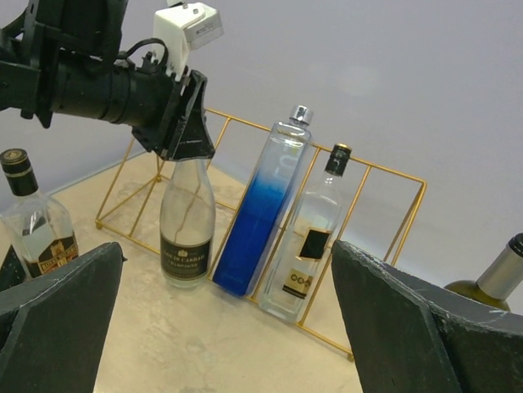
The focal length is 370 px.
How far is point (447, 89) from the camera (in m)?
0.534
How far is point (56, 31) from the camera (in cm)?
28.8
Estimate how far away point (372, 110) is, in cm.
62.2
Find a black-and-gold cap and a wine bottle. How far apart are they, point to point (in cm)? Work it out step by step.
Black-and-gold cap: pixel (15, 161), depth ≈ 40.0 cm
Wine bottle: pixel (187, 218), depth ≈ 50.9 cm
Gap in the image plane ≈ 18.9 cm
Depth gap = 50.9 - 40.0 = 10.9 cm
Straight-line distance = sqrt(gap in the image plane^2 + depth gap^2) = sqrt(18.9^2 + 10.9^2) = 21.8 cm
